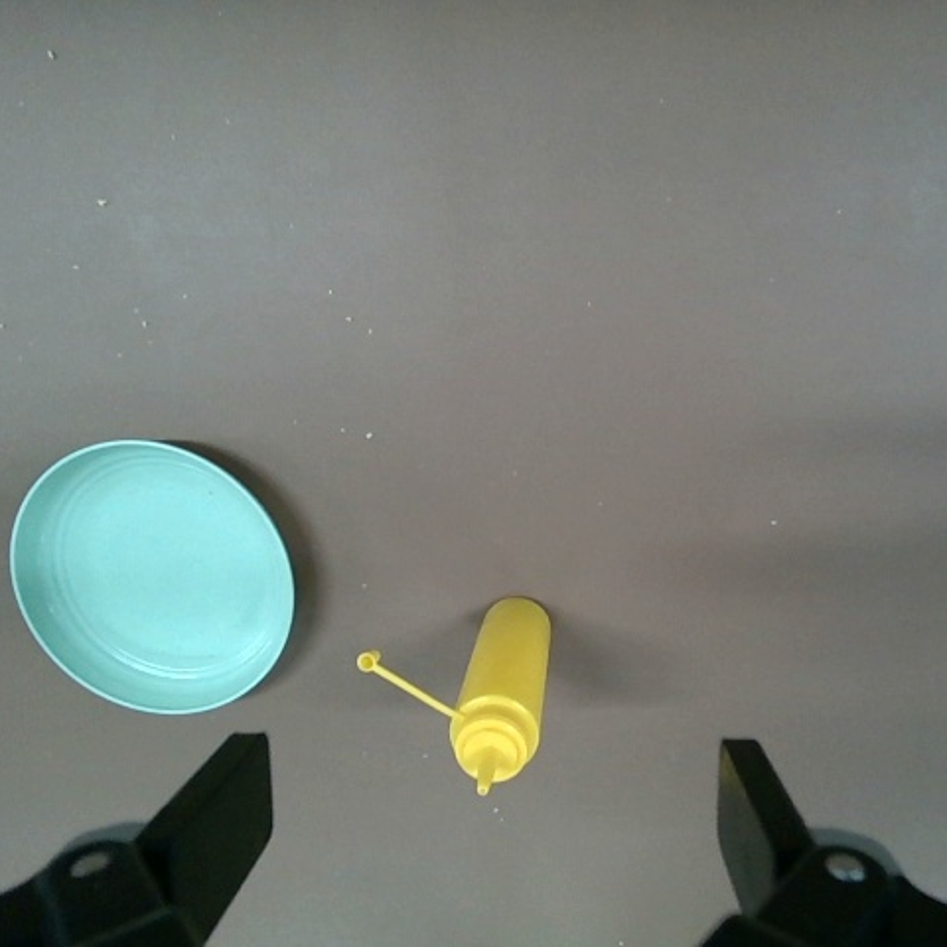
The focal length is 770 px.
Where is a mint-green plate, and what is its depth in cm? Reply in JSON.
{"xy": [146, 561], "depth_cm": 53.6}
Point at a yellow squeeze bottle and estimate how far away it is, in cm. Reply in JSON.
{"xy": [498, 711], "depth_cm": 39.6}
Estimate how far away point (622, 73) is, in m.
0.449
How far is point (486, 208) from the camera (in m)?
0.471
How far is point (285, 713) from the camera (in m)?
0.564
